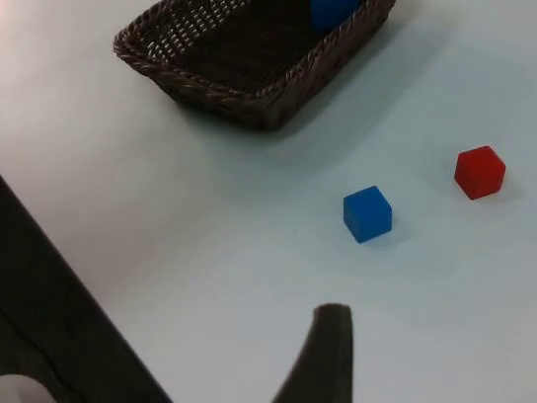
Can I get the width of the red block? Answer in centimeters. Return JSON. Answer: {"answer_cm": 4.2}
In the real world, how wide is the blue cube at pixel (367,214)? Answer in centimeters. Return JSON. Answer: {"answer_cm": 3.8}
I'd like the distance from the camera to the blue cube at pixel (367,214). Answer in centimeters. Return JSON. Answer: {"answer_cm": 46.0}
